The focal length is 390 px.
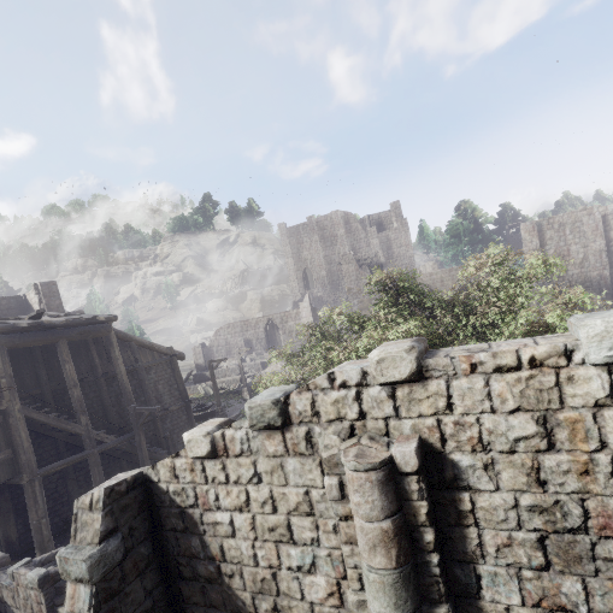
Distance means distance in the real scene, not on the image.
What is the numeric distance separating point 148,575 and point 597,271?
139 ft

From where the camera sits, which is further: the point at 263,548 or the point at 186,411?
the point at 186,411

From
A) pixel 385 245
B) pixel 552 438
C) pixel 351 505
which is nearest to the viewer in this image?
pixel 552 438

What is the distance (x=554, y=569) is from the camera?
4194mm

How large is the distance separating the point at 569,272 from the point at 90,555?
43.0 m

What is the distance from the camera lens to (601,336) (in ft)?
12.5

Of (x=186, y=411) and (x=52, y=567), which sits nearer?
(x=52, y=567)

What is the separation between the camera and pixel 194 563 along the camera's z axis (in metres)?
6.75

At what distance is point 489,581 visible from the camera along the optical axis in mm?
4517

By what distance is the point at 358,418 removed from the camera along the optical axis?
513 cm

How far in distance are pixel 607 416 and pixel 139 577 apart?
7.62m

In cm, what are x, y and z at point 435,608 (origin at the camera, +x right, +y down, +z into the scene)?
(159, 374, 450)

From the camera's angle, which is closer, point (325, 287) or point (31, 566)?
point (31, 566)

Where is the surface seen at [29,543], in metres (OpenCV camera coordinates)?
(-11.02, 9.48, 14.83)

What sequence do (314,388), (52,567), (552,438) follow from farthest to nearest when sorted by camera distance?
(52,567), (314,388), (552,438)

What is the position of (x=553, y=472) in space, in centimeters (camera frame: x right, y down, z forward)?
(274, 186, 414)

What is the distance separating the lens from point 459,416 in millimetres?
4546

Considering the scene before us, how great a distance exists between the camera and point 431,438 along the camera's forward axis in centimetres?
471

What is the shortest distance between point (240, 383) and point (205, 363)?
8.48 meters

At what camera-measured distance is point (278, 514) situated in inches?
230

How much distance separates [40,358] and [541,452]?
19.0 m

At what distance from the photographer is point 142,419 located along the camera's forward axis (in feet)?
52.3

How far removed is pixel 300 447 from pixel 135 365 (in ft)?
57.3
